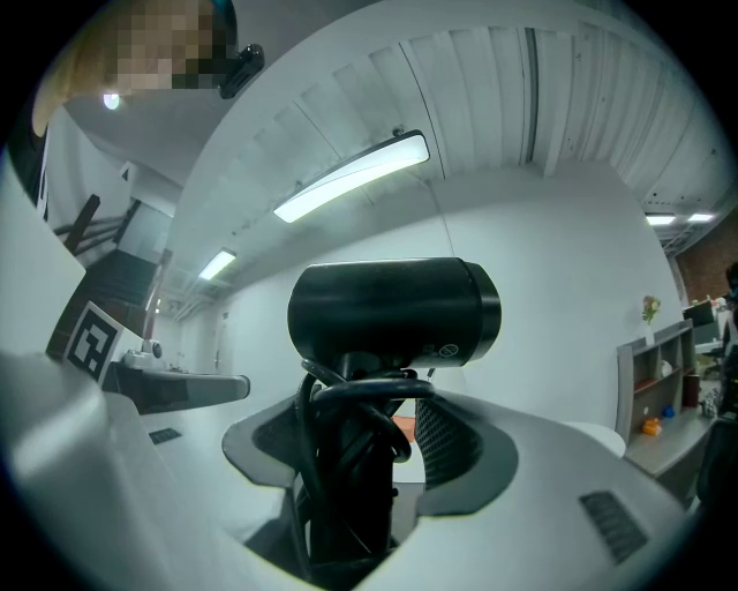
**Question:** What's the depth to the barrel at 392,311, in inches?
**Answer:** around 3.7 in

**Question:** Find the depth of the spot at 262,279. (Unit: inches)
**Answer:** around 90.0 in

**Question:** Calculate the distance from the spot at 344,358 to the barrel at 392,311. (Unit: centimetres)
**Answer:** around 3.9 cm

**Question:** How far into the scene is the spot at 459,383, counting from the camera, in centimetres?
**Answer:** around 77.3 cm

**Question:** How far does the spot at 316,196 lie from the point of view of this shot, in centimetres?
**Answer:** around 112.3 cm

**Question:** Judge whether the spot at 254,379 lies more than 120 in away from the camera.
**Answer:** nope

